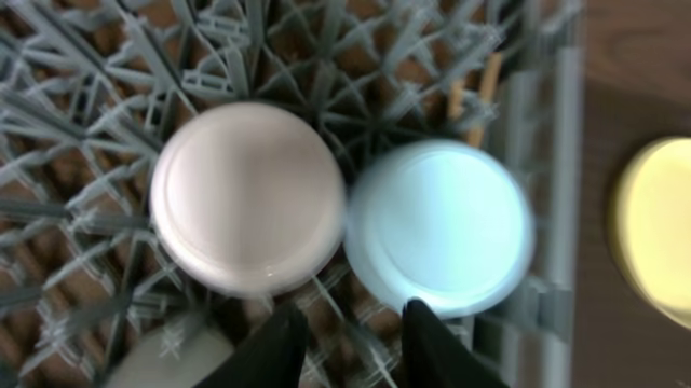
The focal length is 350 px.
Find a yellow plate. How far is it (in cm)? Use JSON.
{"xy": [651, 209], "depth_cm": 34.8}
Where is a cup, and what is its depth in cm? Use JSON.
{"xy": [248, 197], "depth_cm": 18.1}
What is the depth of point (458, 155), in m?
0.20
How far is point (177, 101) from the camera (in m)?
0.26
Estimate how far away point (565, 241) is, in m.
0.21
